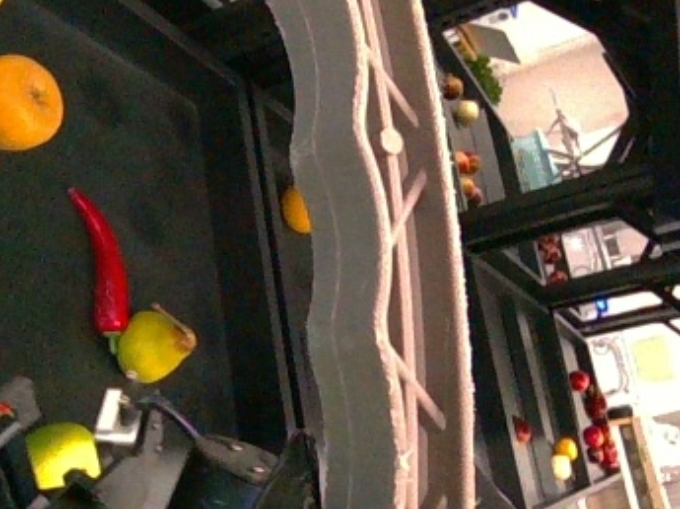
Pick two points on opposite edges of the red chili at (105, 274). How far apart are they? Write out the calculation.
Real size ≈ 13.4 cm
Endpoints: (91, 202), (117, 335)
Size in the image = √((117 - 91)² + (335 - 202)²) = 136 px
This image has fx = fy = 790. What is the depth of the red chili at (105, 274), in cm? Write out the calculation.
Distance = focal length × real size / size in the image = 790 × 13.4 / 136 = 77.8 cm
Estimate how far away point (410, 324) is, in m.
0.08
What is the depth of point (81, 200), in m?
0.76
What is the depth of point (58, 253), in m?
0.73
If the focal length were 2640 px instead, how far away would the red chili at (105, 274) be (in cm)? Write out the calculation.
Distance = focal length × real size / size in the image = 2640 × 13.4 / 136 = 260.1 cm
